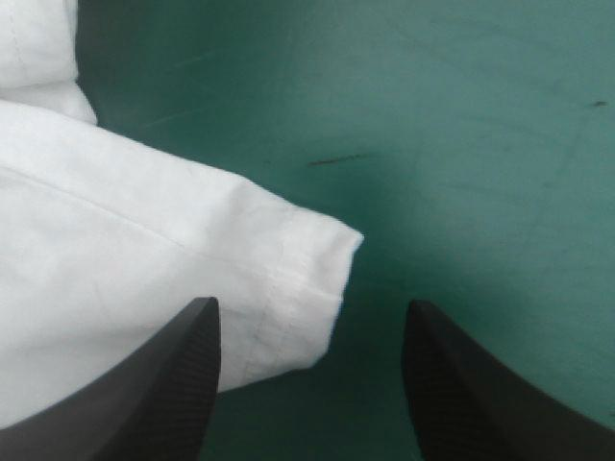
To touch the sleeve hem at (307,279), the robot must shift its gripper 0.1cm left, 0.7cm up and 1.6cm forward.
